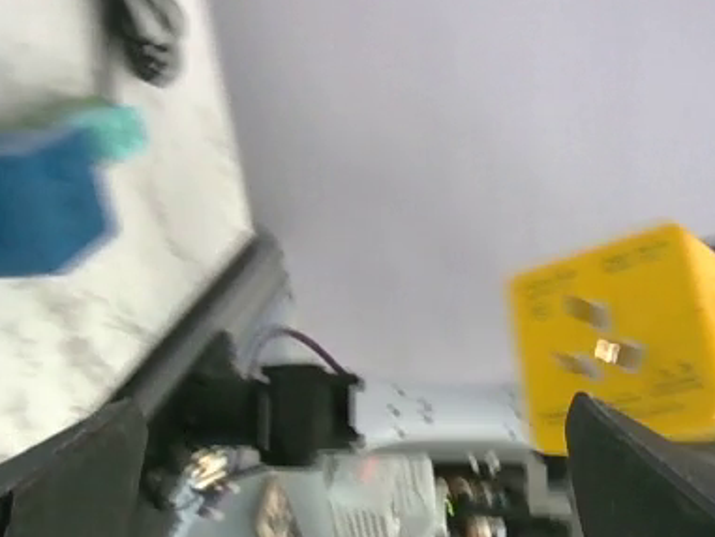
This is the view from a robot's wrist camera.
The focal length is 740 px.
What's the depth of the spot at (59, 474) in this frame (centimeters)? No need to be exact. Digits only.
10
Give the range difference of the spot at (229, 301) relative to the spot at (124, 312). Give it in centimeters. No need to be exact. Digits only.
19
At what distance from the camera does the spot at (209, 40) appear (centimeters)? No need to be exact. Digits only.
74
